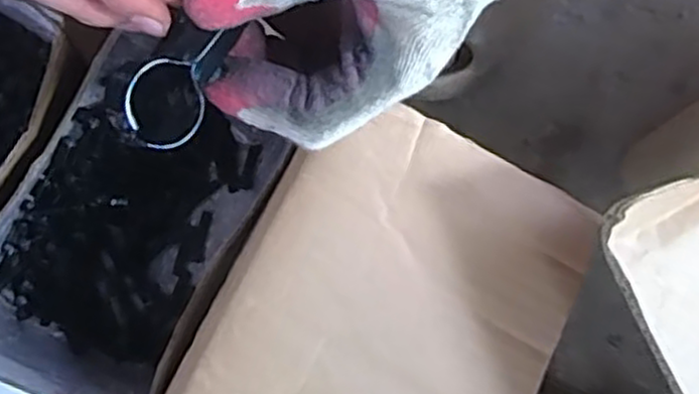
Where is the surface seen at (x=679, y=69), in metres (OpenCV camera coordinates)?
(0.212, -0.087, 0.523)

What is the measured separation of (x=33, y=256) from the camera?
1.378 feet

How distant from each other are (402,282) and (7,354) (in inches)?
7.63

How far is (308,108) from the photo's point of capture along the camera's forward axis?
27.2cm

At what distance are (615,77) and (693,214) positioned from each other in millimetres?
214

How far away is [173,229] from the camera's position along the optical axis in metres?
0.446

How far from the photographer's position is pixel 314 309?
0.329 meters

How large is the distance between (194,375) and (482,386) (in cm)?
12.3

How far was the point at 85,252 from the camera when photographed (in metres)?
0.432

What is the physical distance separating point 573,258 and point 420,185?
77mm

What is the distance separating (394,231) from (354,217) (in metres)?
0.019

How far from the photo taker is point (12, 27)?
0.420 metres

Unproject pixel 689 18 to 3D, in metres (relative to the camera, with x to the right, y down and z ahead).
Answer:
(0.224, -0.122, 0.531)

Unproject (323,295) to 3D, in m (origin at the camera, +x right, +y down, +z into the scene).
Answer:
(-0.013, 0.042, 0.331)

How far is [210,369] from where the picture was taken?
0.319 metres

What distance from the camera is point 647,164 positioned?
0.464 m

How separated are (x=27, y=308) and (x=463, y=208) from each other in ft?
0.835

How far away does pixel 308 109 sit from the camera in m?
0.272
